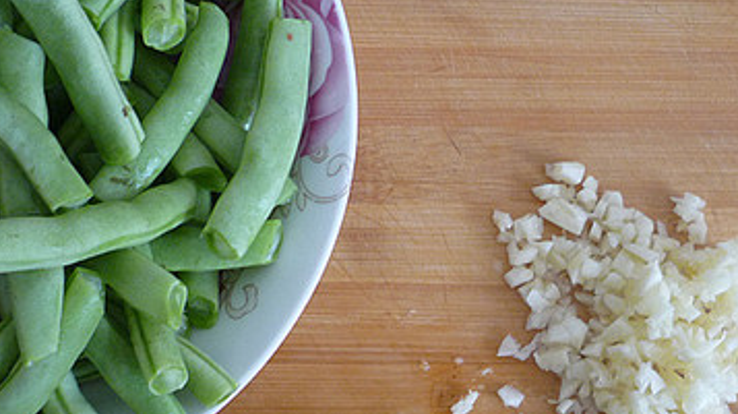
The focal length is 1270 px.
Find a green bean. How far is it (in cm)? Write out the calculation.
Pixel: (23, 201)
Opposite edges: (11, 32), (36, 359)
Span in pixels = √((36 - 11)² + (359 - 32)²) = 328 px
Real span ≈ 7.0 cm
Depth = focal length · real span / span in pixels = 1270 · 7.0 / 328 = 27.1 cm
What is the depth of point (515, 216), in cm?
35.8
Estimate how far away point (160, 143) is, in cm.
28.1
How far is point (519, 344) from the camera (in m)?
0.354
